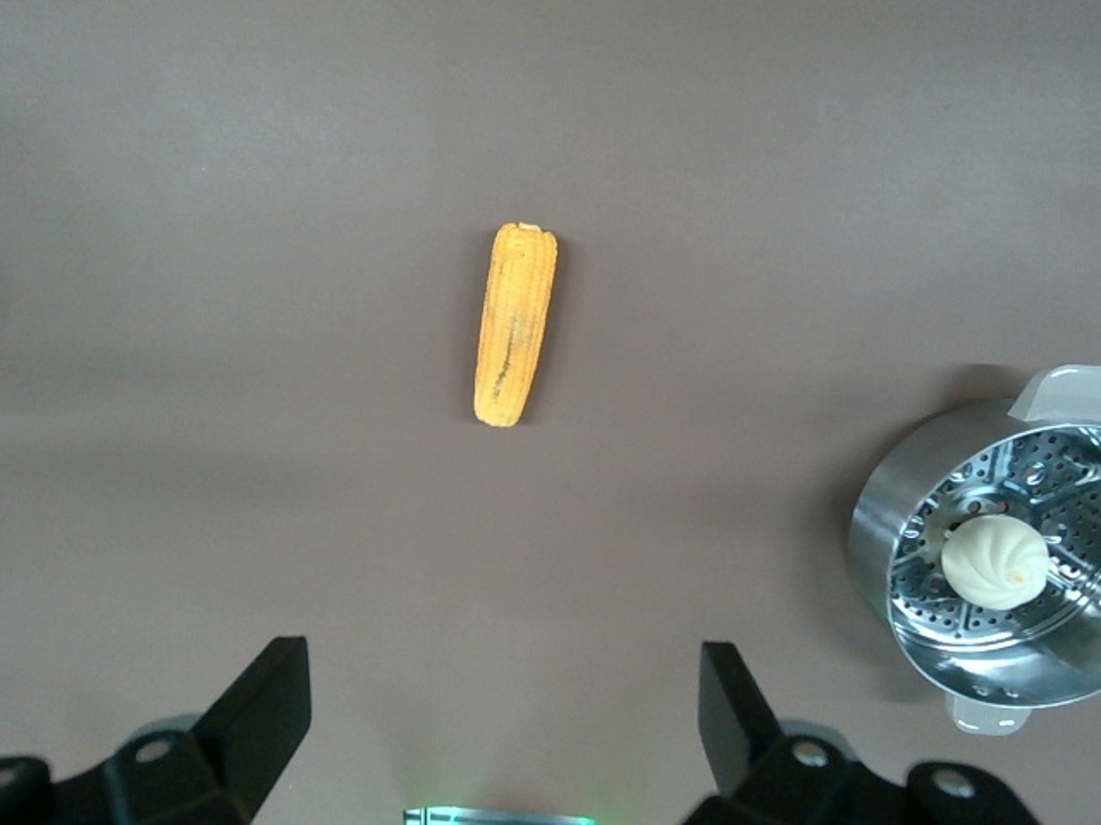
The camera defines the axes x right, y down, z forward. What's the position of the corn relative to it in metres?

-0.029, -0.069, 0.492

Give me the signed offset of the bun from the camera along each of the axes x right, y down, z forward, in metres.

0.356, 0.118, 0.533

